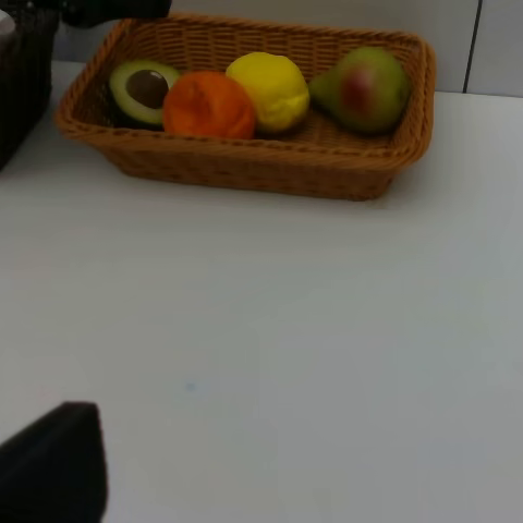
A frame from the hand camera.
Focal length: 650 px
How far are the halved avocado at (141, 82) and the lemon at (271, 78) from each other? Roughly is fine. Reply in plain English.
Close to 11 cm.

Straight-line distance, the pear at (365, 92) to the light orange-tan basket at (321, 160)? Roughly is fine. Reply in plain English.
Around 10 cm, point to point.

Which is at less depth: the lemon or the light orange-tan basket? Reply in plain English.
Pretty sure it's the light orange-tan basket.

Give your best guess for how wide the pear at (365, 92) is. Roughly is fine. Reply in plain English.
roughly 7 cm

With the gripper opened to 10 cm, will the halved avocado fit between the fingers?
yes

